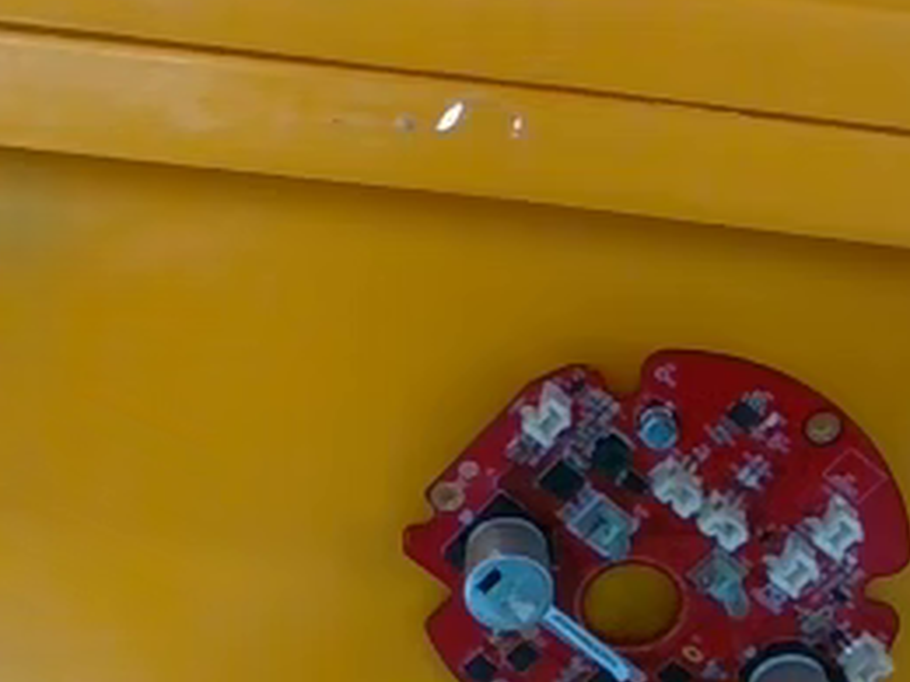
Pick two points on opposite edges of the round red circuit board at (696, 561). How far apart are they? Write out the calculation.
Real span: about 8.5 cm
Edge pixels: (423, 523), (866, 586)
Span in the image = sqrt((866 - 423)^2 + (586 - 523)^2) = 447 px
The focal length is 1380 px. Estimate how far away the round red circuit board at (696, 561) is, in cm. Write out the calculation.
Depth = focal length * real span / span in the image = 1380 * 8.5 / 447 = 26.2 cm
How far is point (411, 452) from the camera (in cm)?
26.3
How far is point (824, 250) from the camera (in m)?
0.254
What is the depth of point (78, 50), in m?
0.179
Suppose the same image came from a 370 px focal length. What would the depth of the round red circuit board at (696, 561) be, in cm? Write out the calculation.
Depth = focal length * real span / span in the image = 370 * 8.5 / 447 = 7.0 cm
